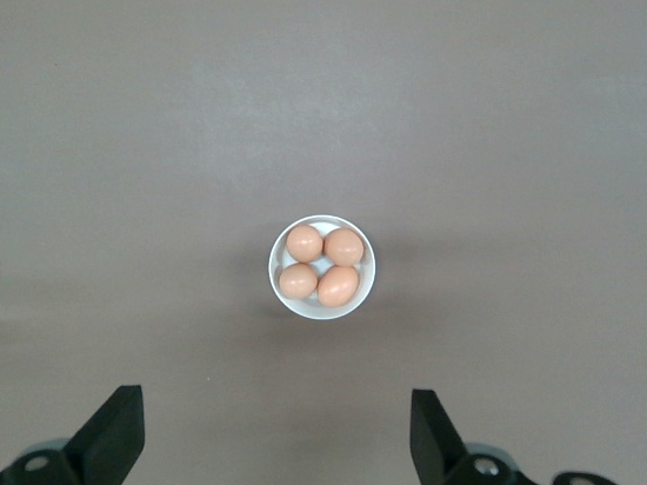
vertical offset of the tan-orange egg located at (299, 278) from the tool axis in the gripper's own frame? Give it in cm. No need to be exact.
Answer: The TCP, moving up or down in the gripper's frame to center on the tan-orange egg located at (299, 278), needs to go 3 cm down.
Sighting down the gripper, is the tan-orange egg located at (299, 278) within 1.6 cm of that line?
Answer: No
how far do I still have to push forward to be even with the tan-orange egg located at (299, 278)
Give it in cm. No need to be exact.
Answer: The remaining forward travel before the fingers are even with the tan-orange egg located at (299, 278) is 34 cm.
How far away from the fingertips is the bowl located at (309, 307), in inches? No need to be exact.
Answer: The distance separating the bowl located at (309, 307) from the fingertips is 14 in.
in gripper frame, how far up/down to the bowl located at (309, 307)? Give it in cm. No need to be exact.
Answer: In the gripper's own frame, the vertical correction needed to align with the bowl located at (309, 307) is 7 cm down.
